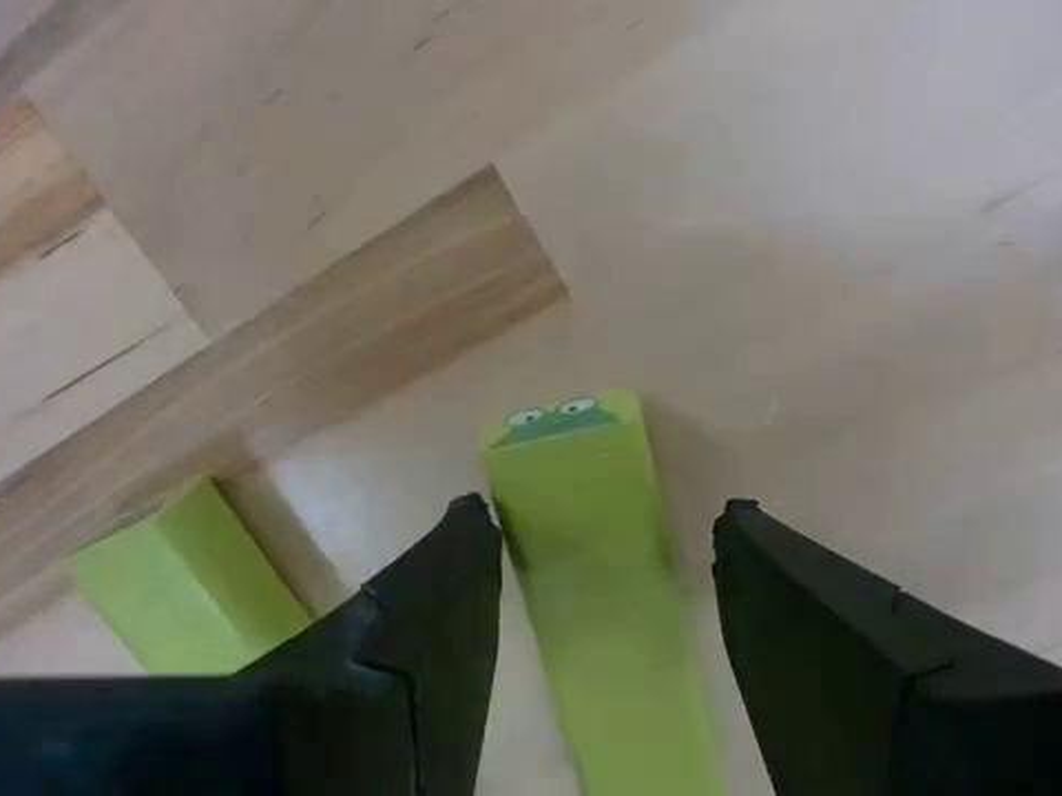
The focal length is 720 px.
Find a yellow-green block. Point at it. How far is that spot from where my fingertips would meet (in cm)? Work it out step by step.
Where the fingertips would meet: at (610, 530), depth: about 11.0 cm
Yellow-green block: at (591, 578), depth: about 10.9 cm
Ahead = object depth - fingertip depth = 10.9 - 11.0 = -0.1 cm
Right of the fingertips: about -0.3 cm
Down from the fingertips: about 0.7 cm
Distance = sqrt(ahead^2 + right^2 + down^2) = sqrt((-0.1)^2 + (-0.3)^2 + 0.7^2) = 0.8 cm
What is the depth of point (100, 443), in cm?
12.0
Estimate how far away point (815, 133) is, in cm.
10.2
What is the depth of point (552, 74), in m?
0.100
